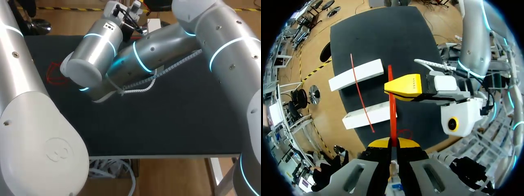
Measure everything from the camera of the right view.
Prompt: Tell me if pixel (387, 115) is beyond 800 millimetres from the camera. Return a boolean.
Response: False

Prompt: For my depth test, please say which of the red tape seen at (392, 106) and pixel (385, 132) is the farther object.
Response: pixel (385, 132)

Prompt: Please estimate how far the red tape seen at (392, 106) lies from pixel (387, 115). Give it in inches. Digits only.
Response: 10.9

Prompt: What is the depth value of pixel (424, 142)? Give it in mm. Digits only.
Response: 600

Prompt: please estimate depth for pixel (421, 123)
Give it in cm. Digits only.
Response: 55.7

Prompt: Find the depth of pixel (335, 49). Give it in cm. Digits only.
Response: 38.1

